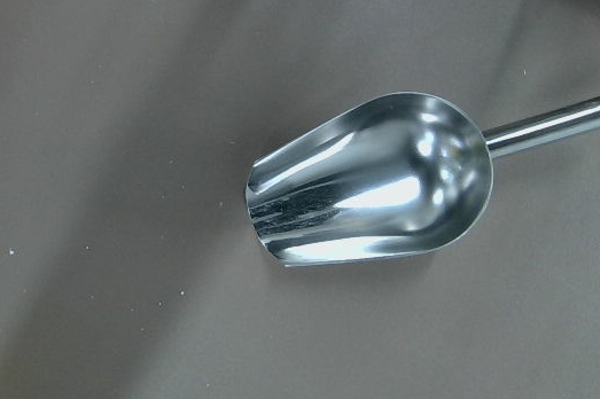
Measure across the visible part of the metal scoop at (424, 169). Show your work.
Physical size ≈ 9.5 cm
Edges: (416, 93), (433, 250)
Size in the image = √((433 − 416)² + (250 − 93)²) = 158 px
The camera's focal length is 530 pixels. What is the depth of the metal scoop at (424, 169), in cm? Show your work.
Depth = focal length × physical size / size in the image = 530 × 9.5 / 158 = 31.9 cm
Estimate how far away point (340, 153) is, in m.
0.331
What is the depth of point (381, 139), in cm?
32.8
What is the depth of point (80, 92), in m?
0.363
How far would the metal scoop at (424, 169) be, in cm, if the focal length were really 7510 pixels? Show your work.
Depth = focal length × physical size / size in the image = 7510 × 9.5 / 158 = 451.6 cm
